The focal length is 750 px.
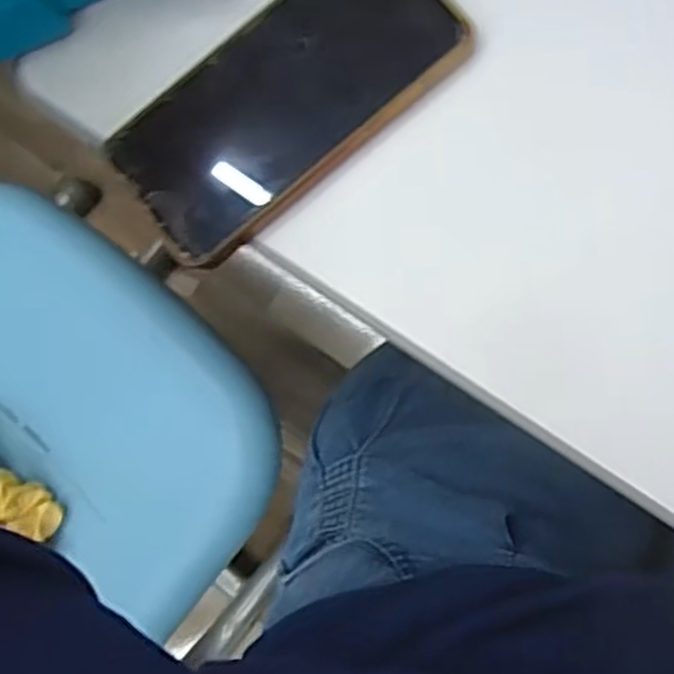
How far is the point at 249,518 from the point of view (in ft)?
2.064

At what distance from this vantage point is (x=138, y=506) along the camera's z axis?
0.642 metres

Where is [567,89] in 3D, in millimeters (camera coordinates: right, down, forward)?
(103, -111, 316)

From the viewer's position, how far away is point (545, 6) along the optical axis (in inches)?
12.54

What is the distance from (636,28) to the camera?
0.311 metres

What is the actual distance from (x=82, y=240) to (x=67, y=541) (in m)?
0.240

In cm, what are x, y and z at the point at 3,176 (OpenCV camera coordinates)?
(-45.6, -23.3, 118.0)

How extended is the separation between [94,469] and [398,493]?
301 millimetres

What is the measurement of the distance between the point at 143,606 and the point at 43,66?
0.415 meters

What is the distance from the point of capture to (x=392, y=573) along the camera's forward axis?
1.487ft

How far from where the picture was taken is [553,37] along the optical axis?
1.042 ft

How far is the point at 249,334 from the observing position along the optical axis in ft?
3.995

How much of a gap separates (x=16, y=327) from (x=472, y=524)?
437 millimetres

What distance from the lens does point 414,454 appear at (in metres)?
0.482

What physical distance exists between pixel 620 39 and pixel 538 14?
0.038m

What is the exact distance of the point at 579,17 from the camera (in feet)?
1.039

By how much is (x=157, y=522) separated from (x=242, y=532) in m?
0.064

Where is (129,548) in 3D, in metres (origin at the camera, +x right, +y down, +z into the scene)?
(-0.152, 0.162, 0.639)
